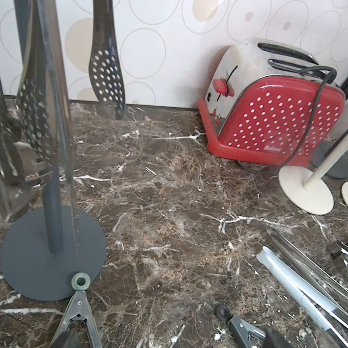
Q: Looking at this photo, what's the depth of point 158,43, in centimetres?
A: About 60.8 cm.
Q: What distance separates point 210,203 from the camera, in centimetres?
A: About 51.9 cm.
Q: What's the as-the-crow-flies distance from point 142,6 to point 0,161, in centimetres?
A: About 47.6 cm.
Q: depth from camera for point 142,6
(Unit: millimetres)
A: About 546 mm.
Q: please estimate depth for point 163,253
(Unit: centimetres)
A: About 41.9 cm.
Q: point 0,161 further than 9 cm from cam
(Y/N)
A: Y.
